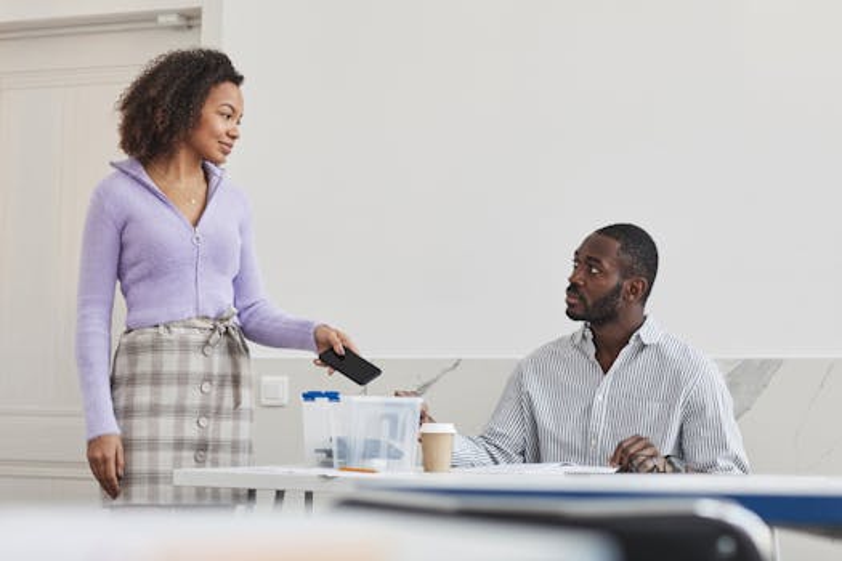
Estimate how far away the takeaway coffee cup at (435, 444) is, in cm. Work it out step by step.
Edges: (438, 422), (438, 472)
Actual size ≈ 8.6 cm
Size in the image = 472 - 422 = 50 px
Focal length ≈ 2320 px
Distance from the camera = focal length · actual size / size in the image = 2320 · 8.6 / 50 = 399.0 cm
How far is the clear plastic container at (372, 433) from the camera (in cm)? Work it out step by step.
Edges: (333, 438), (417, 438)
Actual size ≈ 14.1 cm
Size in the image = 417 - 333 = 84 px
Distance from the camera = focal length · actual size / size in the image = 2320 · 14.1 / 84 = 389.4 cm
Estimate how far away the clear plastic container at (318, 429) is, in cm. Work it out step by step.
Edges: (322, 390), (314, 466)
Actual size ≈ 13.2 cm
Size in the image = √((322 - 314)² + (466 - 390)²) = 76 px
Distance from the camera = focal length · actual size / size in the image = 2320 · 13.2 / 76 = 402.9 cm
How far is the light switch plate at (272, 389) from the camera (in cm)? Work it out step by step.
Edges: (274, 375), (274, 407)
Actual size ≈ 9.4 cm
Size in the image = 407 - 375 = 32 px
Distance from the camera = focal length · actual size / size in the image = 2320 · 9.4 / 32 = 681.5 cm
